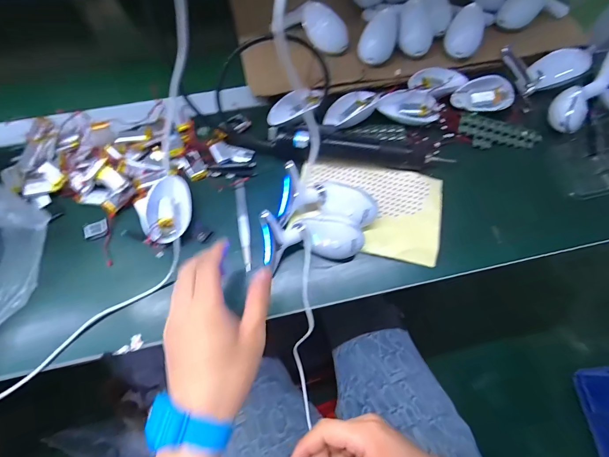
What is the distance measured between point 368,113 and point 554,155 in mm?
264

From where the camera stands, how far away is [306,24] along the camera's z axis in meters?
0.475

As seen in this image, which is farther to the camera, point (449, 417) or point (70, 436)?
point (70, 436)

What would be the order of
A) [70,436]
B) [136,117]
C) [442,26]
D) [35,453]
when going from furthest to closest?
[35,453] → [70,436] → [442,26] → [136,117]

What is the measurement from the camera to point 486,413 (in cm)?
100.7

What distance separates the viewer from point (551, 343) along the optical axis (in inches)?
41.29

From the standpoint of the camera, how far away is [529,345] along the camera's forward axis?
1.050 metres

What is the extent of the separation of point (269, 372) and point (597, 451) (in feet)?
3.433

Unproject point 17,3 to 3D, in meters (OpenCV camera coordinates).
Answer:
(-0.822, -0.646, 0.919)

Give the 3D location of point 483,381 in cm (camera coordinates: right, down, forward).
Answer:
(58.1, 49.5, 103.6)

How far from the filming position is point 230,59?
36.3cm

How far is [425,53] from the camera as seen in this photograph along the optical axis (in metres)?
0.480

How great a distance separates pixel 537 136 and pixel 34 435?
126.9 cm

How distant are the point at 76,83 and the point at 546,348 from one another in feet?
6.074

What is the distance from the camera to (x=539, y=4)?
1.630 feet

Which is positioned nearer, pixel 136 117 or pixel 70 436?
pixel 136 117

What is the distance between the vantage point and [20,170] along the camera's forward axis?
1.339 ft

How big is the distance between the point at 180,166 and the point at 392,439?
1.261 ft

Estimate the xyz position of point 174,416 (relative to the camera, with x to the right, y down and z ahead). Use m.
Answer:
(-0.096, 0.139, 0.237)

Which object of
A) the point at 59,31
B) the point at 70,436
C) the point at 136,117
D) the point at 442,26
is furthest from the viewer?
the point at 59,31

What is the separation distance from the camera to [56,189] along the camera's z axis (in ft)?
1.318

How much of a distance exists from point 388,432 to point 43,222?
1.313 ft

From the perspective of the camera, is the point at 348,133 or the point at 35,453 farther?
the point at 35,453
